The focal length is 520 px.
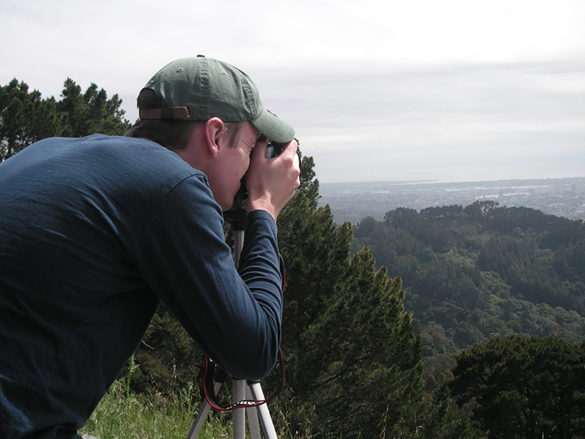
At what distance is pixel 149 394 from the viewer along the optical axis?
3.33m

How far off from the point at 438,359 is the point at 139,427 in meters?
39.1

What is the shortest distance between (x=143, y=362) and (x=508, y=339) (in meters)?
18.2

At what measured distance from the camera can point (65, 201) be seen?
751 mm

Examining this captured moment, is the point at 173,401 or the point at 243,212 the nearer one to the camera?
the point at 243,212

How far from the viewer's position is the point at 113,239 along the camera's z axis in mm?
768

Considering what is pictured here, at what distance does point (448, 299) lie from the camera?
61634mm

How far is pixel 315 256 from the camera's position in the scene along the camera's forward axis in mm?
13324

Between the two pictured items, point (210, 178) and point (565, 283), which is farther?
point (565, 283)

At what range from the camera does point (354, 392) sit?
13.4 m

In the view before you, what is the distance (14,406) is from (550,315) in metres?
65.5

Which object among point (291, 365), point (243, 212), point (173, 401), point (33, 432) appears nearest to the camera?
point (33, 432)

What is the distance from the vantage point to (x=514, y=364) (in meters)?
22.1

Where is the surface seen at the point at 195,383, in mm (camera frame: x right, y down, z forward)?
(-584, 988, 3116)

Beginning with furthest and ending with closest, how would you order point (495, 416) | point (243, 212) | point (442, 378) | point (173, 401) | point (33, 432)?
point (442, 378)
point (495, 416)
point (173, 401)
point (243, 212)
point (33, 432)

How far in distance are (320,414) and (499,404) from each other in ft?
40.7

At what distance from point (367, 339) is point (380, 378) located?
109 cm

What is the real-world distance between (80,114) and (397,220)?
65611 mm

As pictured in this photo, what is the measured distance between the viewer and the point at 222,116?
1009mm

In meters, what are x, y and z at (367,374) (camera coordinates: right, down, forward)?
(1.93, 3.97, 13.38)

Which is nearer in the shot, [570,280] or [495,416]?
[495,416]

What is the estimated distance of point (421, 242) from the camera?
75301 mm

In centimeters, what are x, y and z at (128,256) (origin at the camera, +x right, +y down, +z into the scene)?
(-25, 6, 79)
